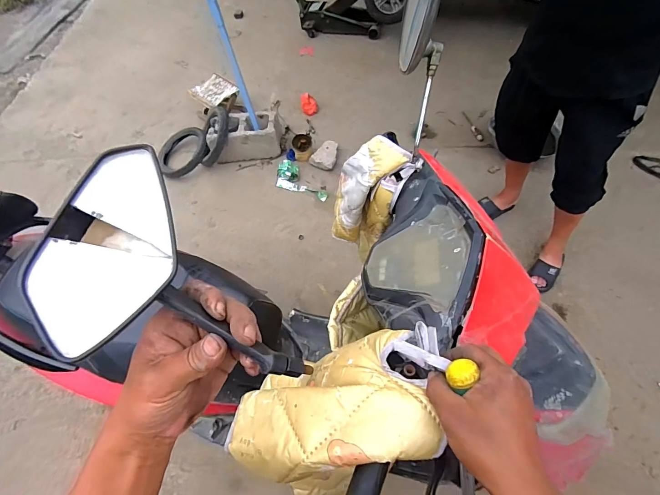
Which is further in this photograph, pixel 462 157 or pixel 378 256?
pixel 462 157

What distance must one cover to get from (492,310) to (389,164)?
0.27m

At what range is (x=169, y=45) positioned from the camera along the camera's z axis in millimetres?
2083

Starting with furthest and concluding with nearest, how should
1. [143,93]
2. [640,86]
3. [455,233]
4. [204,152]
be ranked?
[143,93], [204,152], [640,86], [455,233]

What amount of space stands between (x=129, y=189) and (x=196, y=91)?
168.4cm

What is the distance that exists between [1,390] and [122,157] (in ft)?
5.14

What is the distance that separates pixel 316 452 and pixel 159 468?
0.461ft

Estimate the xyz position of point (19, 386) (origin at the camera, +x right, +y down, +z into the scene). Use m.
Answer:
(-1.144, 0.511, 1.289)

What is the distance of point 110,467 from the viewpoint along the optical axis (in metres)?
0.27

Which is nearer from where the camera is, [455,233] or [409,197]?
[455,233]

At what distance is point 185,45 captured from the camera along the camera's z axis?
2084mm

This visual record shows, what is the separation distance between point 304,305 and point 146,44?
188.2cm

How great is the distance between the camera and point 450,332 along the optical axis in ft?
1.27

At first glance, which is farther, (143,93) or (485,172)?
(143,93)

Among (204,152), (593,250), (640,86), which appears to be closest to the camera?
(640,86)

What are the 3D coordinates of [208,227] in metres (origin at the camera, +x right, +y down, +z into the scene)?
(-0.544, -0.088, 1.561)

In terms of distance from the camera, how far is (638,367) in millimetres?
980

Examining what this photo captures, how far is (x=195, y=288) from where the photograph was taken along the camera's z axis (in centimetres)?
28.1

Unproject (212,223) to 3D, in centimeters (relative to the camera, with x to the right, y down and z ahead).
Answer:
(-53.0, -11.0, 158.0)

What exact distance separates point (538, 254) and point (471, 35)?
3.739ft

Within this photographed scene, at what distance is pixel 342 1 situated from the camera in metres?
1.88

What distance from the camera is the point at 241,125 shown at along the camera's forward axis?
5.290ft

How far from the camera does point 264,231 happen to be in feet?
5.09
